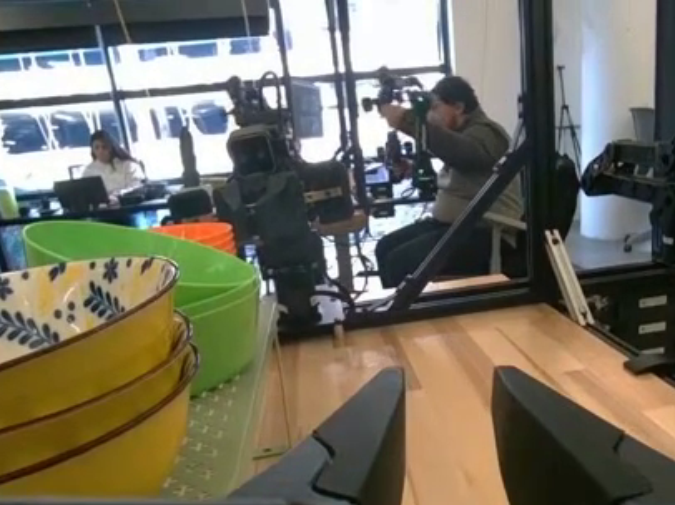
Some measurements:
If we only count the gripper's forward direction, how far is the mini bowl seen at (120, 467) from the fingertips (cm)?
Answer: Estimated 2.7 centimetres.
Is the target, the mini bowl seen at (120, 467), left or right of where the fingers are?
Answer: I'd say left.
